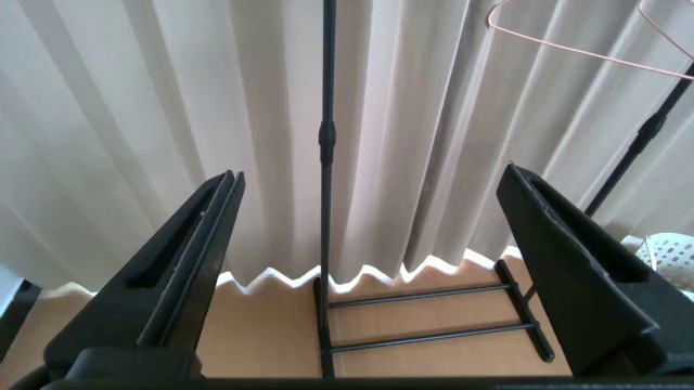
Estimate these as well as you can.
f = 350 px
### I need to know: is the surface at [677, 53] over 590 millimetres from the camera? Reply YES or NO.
YES

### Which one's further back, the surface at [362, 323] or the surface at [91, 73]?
the surface at [362, 323]

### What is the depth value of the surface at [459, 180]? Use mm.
1170 millimetres

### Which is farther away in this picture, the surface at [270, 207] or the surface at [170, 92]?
the surface at [270, 207]

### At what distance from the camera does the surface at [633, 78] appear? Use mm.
971 millimetres

